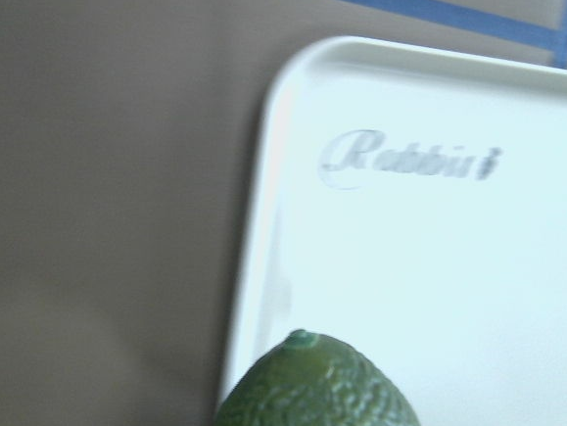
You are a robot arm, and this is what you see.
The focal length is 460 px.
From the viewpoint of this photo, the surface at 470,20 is 21.1 cm away.
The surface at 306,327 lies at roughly 21.0 cm from the camera.
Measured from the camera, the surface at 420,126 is 21.1 cm away.
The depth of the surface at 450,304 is 22.4 cm.
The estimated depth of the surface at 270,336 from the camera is 20.7 cm.
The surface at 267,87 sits 19.6 cm from the camera.
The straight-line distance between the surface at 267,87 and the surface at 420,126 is 7.3 cm.
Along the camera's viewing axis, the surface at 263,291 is 20.3 cm out.
